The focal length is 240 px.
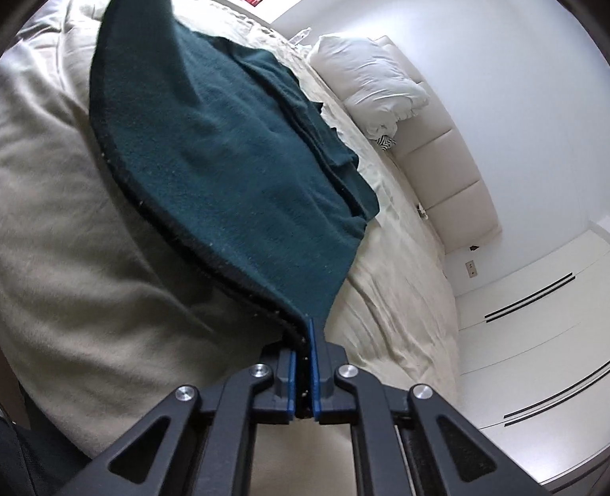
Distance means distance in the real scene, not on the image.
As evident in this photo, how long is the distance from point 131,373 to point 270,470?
0.11 meters

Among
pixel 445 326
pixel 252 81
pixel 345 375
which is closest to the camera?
pixel 345 375

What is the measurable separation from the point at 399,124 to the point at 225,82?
1858 mm

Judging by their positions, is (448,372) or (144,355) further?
(448,372)

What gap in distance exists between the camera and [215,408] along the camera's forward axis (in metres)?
0.06

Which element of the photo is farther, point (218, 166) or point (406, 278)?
point (406, 278)

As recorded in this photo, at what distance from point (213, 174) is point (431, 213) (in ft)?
7.13

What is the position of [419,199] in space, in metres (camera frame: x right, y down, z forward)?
(0.996, -0.433, 1.943)

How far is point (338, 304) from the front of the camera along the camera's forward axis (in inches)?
10.10

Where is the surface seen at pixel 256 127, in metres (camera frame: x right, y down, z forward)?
(-0.058, -0.148, 0.268)

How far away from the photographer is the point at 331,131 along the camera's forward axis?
1.670 ft

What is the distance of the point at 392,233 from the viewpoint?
0.59 metres

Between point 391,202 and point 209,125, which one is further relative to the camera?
point 391,202

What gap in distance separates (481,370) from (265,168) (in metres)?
2.15

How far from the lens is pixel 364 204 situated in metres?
0.46

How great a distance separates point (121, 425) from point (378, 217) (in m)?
0.57

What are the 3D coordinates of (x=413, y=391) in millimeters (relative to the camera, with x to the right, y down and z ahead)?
(36, 46, 63)

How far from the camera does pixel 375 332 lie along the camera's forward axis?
299mm

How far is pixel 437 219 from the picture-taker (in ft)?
6.49

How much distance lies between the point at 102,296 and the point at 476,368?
2254mm

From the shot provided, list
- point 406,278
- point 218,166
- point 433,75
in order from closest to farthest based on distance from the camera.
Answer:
point 218,166 < point 406,278 < point 433,75

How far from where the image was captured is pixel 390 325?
1.131ft

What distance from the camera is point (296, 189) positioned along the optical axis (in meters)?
0.27
